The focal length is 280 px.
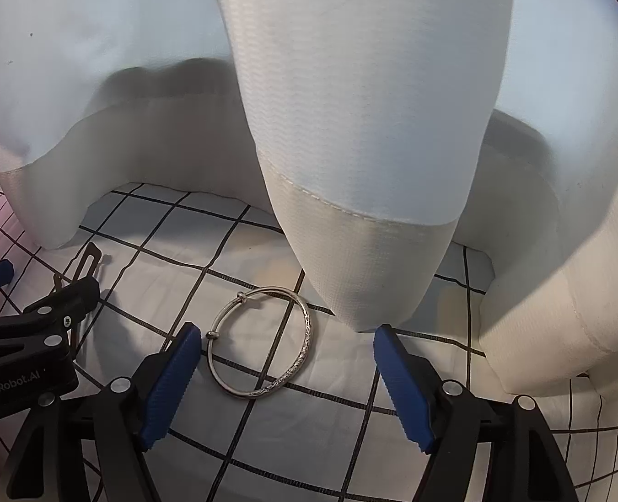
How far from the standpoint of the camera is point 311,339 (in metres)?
0.113

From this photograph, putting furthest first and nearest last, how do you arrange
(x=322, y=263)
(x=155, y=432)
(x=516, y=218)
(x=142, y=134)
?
1. (x=142, y=134)
2. (x=516, y=218)
3. (x=322, y=263)
4. (x=155, y=432)

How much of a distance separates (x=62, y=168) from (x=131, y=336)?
0.104 metres

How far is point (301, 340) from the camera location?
0.113 m

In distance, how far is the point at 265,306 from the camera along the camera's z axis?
4.79 inches

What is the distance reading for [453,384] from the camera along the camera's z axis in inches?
2.91

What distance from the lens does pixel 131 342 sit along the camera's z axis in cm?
10.4

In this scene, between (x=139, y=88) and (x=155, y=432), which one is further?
(x=139, y=88)

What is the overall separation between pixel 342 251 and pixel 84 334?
0.128 m

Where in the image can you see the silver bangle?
(262, 343)

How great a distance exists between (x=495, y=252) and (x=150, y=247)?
0.199 metres

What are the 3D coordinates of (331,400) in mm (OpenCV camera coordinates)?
(9, 57, 97)

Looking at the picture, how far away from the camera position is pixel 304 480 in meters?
0.076

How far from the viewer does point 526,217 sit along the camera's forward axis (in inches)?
4.52

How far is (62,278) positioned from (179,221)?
0.085m

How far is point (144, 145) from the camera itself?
0.148 metres

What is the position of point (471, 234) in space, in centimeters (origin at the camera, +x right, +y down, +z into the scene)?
(9.4, -1.0, 14.2)
